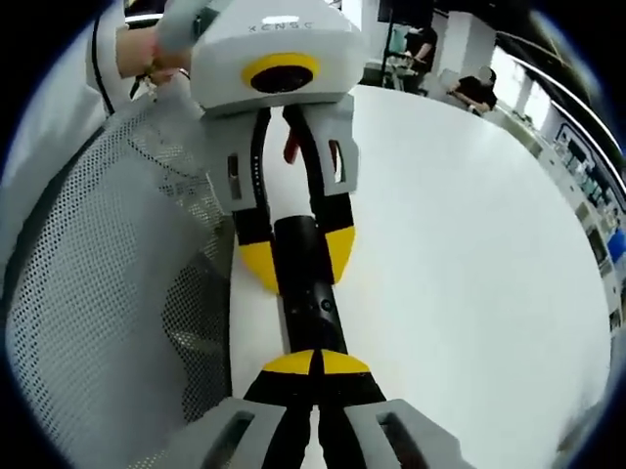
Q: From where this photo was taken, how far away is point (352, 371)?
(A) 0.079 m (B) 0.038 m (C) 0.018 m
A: A
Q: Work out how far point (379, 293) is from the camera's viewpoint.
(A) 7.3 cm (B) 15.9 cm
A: B
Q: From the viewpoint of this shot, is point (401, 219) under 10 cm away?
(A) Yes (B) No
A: B
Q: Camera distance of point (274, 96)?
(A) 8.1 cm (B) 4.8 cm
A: A
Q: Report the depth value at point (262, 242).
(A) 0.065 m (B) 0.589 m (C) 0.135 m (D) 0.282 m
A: C
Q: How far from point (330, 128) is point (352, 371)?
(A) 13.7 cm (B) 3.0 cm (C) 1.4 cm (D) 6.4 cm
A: A
